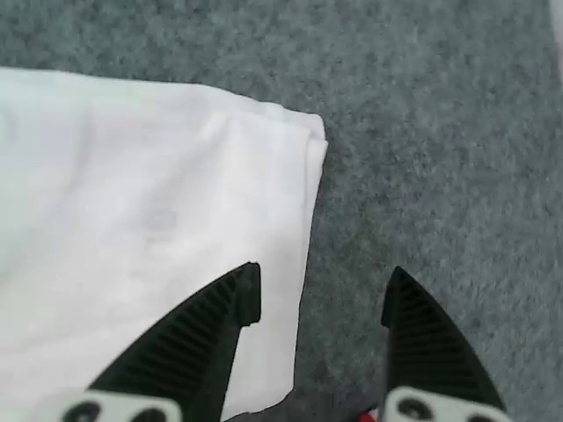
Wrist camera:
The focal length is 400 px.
Tell me the distance from the viewpoint to the white shirt at <132, 220>.
1) 37cm
2) 18cm
Answer:
2
Find the depth of the table at <439, 105>.
1) 48cm
2) 24cm
3) 191cm
4) 96cm
Answer:
2
Pick the nearer of point <515, 120> and point <252, 253>.
1) point <515, 120>
2) point <252, 253>
Answer:
2
Need depth of point <303, 78> from the camera.
1) 36cm
2) 20cm
3) 6cm
4) 11cm
Answer:
2
Point <290, 137> vs point <97, 95>: how much deeper into the scene is the first?
1) 2cm
2) 4cm
3) 8cm
Answer:
2
distance from camera to point <242, 309>?
1) 7cm
2) 20cm
3) 4cm
4) 12cm
Answer:
4
Kindly provide the distance between point <242, 309> and the table at <439, 105>.
1) 11cm
2) 32cm
3) 18cm
Answer:
3
What is the depth value of point <469, 231>?
1) 49cm
2) 27cm
Answer:
2
